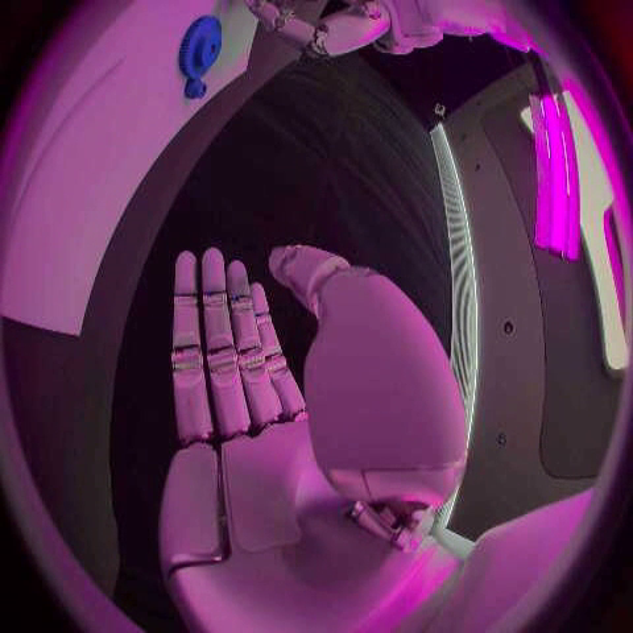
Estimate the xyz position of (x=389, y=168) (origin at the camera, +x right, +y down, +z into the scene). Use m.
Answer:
(0.549, -0.839, 1.033)

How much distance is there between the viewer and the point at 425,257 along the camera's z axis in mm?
1201

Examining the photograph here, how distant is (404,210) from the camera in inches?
42.59

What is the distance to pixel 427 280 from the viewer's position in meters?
1.20

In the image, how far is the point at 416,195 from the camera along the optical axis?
120.7 centimetres

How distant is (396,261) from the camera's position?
3.247 ft

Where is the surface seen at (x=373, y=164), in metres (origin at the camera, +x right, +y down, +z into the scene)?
(0.391, -0.773, 0.943)

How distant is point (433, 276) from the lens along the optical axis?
1.26m

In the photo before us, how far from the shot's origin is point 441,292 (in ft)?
4.37

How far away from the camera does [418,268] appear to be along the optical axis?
1.13m

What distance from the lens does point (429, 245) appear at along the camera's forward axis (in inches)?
49.47
